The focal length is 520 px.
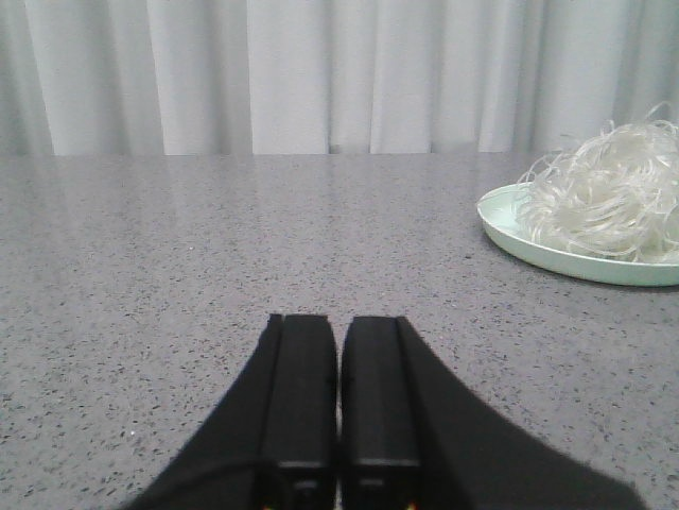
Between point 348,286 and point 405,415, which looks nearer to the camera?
point 405,415

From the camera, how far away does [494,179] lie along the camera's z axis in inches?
23.16

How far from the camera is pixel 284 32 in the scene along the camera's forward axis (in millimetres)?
648

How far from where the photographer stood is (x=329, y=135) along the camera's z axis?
715 mm

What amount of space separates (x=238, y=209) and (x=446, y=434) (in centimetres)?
44.4

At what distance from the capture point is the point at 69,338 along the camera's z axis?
0.296 metres

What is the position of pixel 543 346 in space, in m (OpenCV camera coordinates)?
(0.108, 0.061, 0.277)

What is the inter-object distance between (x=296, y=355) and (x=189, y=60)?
2.112ft

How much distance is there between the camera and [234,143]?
723 mm

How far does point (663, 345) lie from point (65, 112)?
701mm

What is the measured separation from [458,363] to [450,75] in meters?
0.513

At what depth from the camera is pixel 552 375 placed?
10.05 inches

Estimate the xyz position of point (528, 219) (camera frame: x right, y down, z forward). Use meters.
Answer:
(0.141, -0.009, 0.390)

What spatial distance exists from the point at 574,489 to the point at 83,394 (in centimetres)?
24.4

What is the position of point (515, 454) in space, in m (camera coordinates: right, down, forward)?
(0.023, 0.029, 0.068)

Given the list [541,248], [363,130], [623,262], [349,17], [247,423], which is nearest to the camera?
[247,423]

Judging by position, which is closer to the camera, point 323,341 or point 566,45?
point 323,341

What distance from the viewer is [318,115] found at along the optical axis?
2.283 ft

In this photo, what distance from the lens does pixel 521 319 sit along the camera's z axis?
304 mm

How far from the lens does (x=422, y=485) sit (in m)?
0.076

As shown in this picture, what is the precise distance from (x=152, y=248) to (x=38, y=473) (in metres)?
0.230

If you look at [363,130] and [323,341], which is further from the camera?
[363,130]

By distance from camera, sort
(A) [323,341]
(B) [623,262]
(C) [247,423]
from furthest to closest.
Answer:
1. (B) [623,262]
2. (A) [323,341]
3. (C) [247,423]
